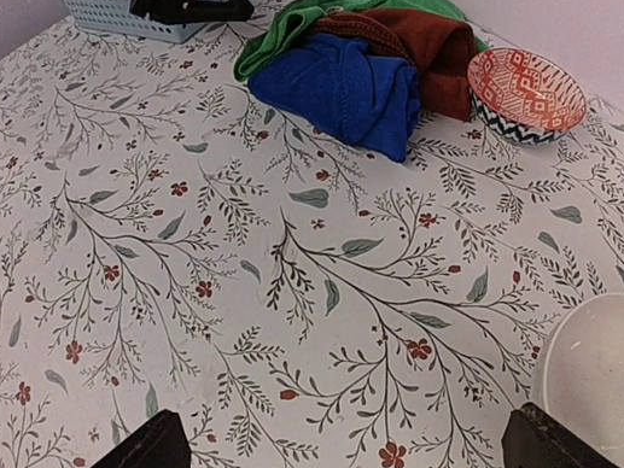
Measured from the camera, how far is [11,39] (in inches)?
22.96

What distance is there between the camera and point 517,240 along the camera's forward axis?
303 millimetres

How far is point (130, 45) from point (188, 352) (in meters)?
0.451

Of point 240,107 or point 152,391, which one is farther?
point 240,107

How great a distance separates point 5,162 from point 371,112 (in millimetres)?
438

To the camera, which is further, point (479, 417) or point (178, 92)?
point (178, 92)

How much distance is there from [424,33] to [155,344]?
35.7 cm

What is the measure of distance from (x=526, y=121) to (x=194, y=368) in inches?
14.50

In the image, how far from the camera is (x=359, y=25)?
347 mm

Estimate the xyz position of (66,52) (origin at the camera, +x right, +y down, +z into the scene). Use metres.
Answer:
(-0.390, -0.280, 0.527)

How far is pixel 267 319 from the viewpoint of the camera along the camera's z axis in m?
0.288

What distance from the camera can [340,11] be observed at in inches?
14.13

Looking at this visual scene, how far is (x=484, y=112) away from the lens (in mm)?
321

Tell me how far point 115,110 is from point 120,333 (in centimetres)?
27.1

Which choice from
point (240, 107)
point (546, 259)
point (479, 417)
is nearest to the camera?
point (479, 417)

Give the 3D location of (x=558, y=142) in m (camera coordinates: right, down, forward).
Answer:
(0.245, -0.091, 0.353)

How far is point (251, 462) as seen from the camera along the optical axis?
23.7 centimetres

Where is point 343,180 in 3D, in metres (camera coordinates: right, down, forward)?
(0.027, -0.046, 0.347)

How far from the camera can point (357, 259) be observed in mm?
306

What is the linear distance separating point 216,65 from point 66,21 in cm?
41.7

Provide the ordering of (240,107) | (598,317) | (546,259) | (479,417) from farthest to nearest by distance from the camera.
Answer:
(240,107) > (546,259) > (479,417) > (598,317)

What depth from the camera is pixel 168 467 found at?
3.26 inches

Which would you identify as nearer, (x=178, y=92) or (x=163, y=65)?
(x=178, y=92)
